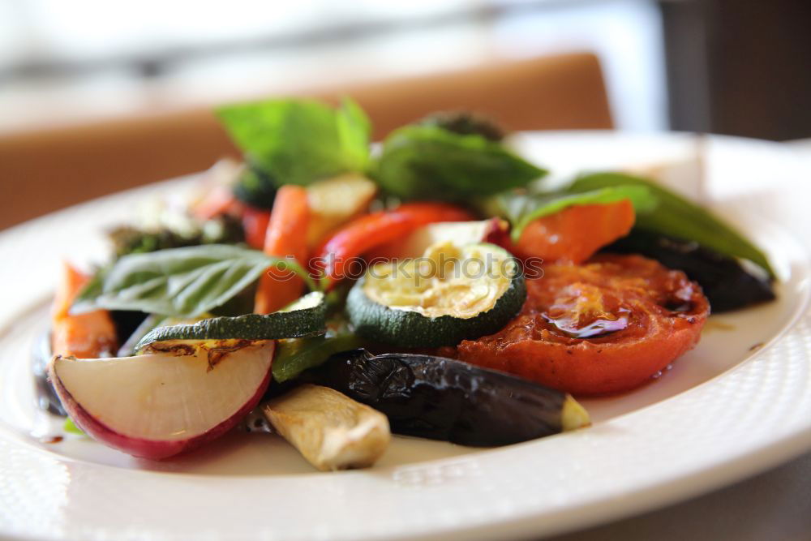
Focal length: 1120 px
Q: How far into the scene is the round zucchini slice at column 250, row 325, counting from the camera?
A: 27.5 cm
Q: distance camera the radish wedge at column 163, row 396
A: 27.4 cm
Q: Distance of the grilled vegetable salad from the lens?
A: 30.0 cm
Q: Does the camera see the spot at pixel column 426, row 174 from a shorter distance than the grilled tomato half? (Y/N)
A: N
